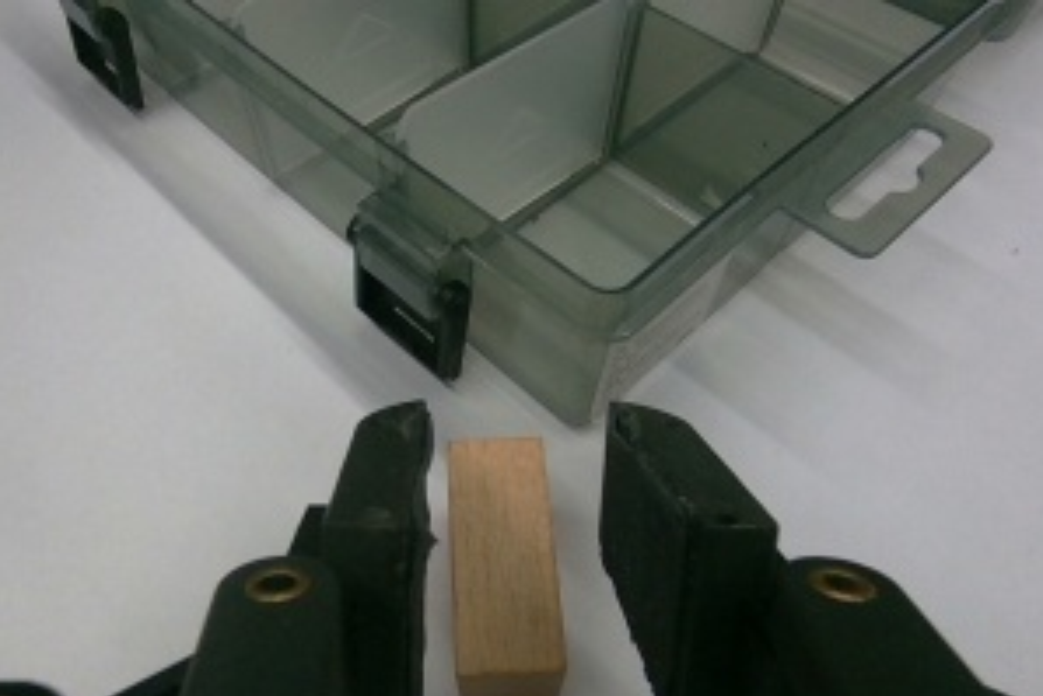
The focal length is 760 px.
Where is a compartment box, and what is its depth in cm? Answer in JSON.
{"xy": [565, 159], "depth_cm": 17.1}
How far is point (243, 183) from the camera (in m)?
0.183
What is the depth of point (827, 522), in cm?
13.5
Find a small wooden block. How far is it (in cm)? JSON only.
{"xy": [502, 568], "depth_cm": 10.5}
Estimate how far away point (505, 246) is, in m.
0.116
